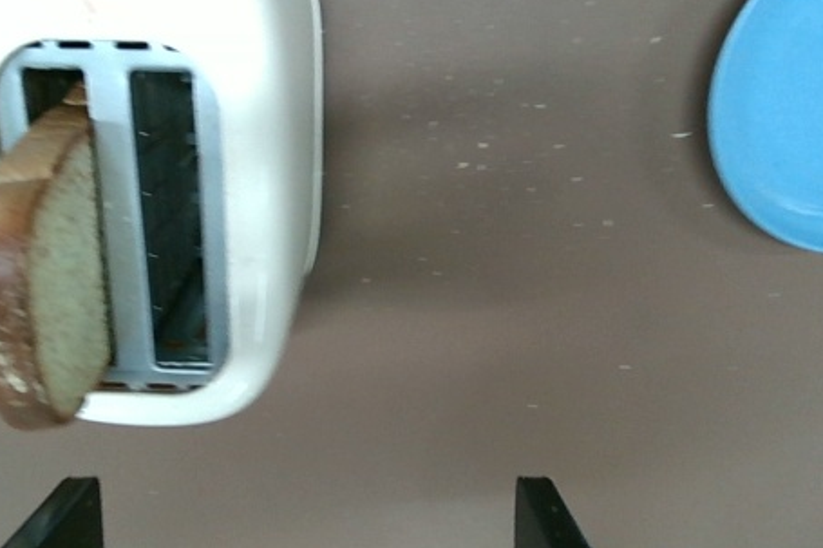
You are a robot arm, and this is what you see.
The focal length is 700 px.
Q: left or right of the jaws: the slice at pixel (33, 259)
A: left
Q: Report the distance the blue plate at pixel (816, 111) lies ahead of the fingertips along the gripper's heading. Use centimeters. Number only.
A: 25.8
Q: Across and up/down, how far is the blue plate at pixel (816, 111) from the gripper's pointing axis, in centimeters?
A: right 28.3, then up 10.8
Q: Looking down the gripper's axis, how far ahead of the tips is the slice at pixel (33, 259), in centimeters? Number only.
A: 6.3
